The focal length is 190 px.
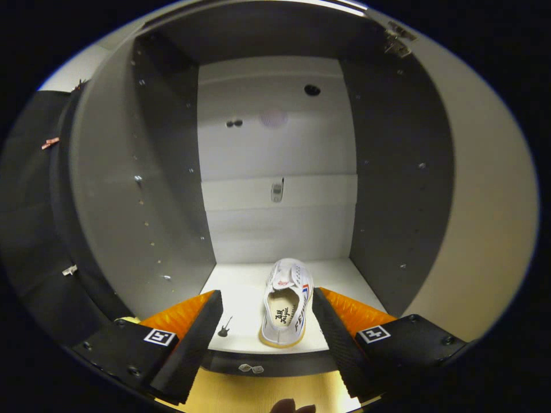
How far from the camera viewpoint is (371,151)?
0.30 m

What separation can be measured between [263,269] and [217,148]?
1.094ft

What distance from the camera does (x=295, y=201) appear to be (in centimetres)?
40.9

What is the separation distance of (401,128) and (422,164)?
0.07 metres

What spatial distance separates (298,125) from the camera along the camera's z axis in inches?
14.15

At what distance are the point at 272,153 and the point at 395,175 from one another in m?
0.24

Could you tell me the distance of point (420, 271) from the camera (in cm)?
17.7

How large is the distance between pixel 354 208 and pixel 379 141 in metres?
0.19

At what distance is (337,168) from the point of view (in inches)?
15.17

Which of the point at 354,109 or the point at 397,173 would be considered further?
the point at 354,109

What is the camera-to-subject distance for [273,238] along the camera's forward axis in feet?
1.43

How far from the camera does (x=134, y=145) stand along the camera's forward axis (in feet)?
0.55

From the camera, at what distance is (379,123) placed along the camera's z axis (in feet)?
0.84

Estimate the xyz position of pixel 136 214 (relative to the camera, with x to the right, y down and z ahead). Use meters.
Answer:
(-0.163, 0.009, 0.177)

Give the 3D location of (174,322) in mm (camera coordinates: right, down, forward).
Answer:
(-60, 79, 79)

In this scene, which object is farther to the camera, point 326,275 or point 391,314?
point 326,275

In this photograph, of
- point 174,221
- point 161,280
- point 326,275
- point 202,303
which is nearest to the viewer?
point 202,303

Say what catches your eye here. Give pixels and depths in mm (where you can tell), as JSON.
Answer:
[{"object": "small metal fitting", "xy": [277, 190], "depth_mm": 402}, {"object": "yellowish floor", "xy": [252, 393]}, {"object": "hinge", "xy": [397, 43]}, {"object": "open shoe cabinet", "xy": [275, 160], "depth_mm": 383}, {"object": "opened door", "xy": [482, 189]}]
